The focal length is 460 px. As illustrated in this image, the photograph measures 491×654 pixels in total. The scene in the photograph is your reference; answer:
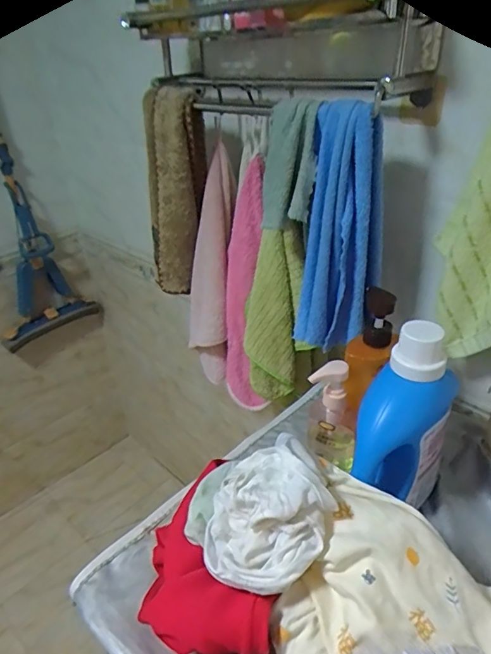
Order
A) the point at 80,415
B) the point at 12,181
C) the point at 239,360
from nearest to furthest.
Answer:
the point at 239,360 → the point at 12,181 → the point at 80,415

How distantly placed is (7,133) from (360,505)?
123.9 centimetres

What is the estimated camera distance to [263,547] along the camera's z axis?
452 millimetres

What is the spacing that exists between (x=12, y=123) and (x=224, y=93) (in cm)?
68.8

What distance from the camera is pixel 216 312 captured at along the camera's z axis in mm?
933

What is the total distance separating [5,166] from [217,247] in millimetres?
715

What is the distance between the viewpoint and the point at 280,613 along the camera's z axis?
17.65 inches

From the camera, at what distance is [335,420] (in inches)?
24.65

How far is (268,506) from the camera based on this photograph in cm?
44.2

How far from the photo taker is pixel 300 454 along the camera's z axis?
1.714 ft

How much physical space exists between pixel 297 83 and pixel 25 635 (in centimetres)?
166.8

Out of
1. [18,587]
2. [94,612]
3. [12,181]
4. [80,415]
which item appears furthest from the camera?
[80,415]

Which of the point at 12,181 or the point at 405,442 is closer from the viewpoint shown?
the point at 405,442

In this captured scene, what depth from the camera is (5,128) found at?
1172 mm

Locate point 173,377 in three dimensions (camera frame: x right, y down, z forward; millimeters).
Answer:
(-250, 175, 1607)

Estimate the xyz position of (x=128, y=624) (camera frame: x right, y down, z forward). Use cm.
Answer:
(-12.7, 32.3, 50.1)

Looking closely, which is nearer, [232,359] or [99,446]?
[232,359]

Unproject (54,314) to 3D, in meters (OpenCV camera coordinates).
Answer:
(-0.639, -0.041, 1.541)

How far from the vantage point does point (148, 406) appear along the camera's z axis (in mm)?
1822

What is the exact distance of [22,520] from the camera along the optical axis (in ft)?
5.651

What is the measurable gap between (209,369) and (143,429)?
1010mm

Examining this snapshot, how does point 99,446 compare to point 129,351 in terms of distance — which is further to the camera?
point 99,446

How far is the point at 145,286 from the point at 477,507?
1048 mm
